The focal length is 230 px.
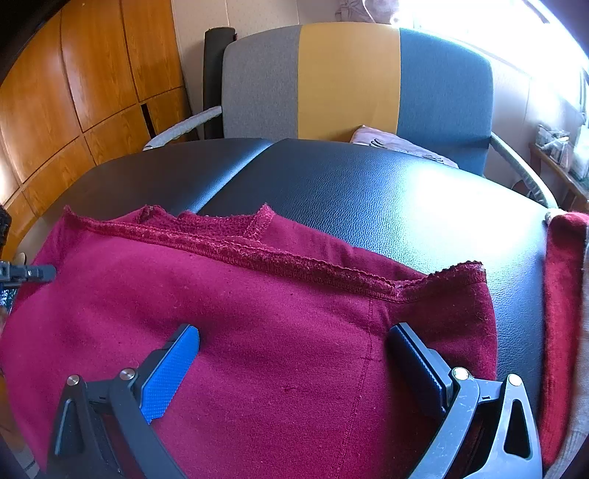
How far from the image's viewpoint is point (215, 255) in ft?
0.494

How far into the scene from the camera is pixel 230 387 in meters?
0.099

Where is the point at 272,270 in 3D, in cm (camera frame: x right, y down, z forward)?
(-1.3, 0.7, 14.4)

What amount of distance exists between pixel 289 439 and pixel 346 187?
0.236 meters

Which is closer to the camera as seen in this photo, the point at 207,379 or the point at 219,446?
the point at 219,446

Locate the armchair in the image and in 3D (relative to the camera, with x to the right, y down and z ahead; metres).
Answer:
(349, 73), at (0.197, -0.651, 0.580)

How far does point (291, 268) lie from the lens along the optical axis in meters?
0.142

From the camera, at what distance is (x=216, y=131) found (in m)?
0.958

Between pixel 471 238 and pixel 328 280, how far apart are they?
0.165 m

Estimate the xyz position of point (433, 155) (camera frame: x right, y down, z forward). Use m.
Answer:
(0.448, -0.333, 0.573)

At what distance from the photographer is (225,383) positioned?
0.100 metres

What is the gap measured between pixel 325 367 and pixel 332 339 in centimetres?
1.6

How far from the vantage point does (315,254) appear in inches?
6.20

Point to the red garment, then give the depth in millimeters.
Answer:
(275, 313), 123 millimeters

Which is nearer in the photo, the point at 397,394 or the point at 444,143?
the point at 397,394

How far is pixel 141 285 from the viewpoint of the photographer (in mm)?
132

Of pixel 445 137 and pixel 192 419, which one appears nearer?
pixel 192 419

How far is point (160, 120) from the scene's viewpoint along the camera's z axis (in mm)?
980

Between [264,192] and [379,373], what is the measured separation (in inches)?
8.37
